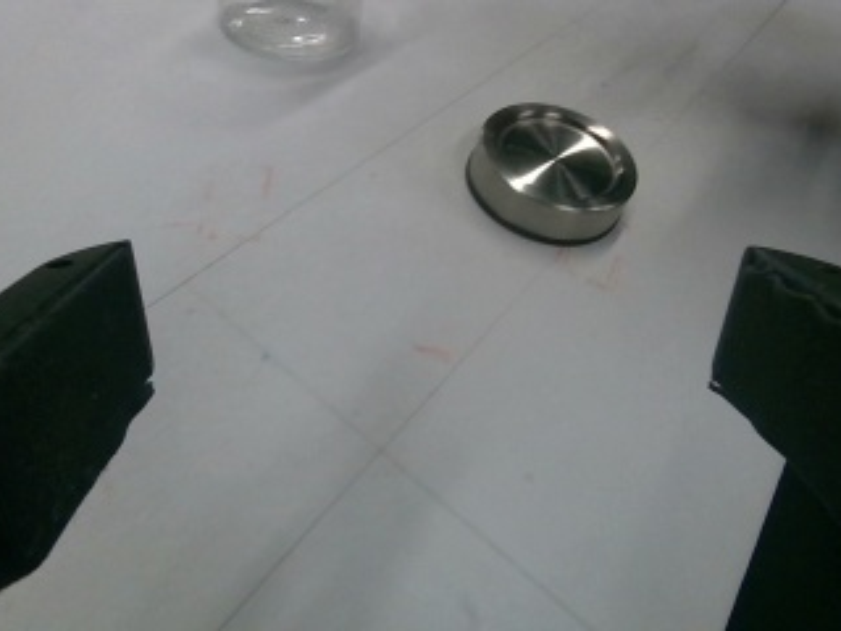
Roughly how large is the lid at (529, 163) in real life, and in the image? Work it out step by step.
Physical size: about 6.9 cm
Opposite edges: (478, 138), (621, 209)
Size in pixels = sqrt((621 - 478)^2 + (209 - 138)^2) = 160 px
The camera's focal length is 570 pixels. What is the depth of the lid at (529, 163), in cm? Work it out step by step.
Depth = focal length * physical size / size in pixels = 570 * 6.9 / 160 = 24.6 cm
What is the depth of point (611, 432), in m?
0.196
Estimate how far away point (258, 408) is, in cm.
18.1
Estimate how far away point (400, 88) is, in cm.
29.5
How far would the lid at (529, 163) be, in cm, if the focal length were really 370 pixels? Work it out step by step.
Depth = focal length * physical size / size in pixels = 370 * 6.9 / 160 = 16.0 cm
